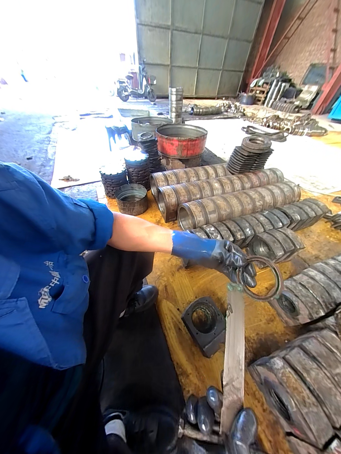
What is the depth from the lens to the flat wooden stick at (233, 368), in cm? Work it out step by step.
Opposite edges: (235, 284), (228, 432)
Real size parallel to the image plane ~ 27.6 cm
Size in the image = sqrt((235 - 228)**2 + (432 - 284)**2) = 148 px
Focal length ~ 140 px
Distance = focal length * real size / size in the image = 140 * 27.6 / 148 = 26.1 cm
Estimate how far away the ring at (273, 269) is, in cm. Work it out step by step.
Opposite edges: (237, 279), (283, 279)
Real size parallel to the image plane ~ 9.3 cm
Size in the image = 283 - 237 = 46 px
Distance = focal length * real size / size in the image = 140 * 9.3 / 46 = 28.3 cm
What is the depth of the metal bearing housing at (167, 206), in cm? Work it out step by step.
Opposite edges: (165, 186), (170, 221)
Real size parallel to the image plane ~ 26.6 cm
Size in the image = sqrt((170 - 165)**2 + (221 - 186)**2) = 35 px
Distance = focal length * real size / size in the image = 140 * 26.6 / 35 = 106.4 cm
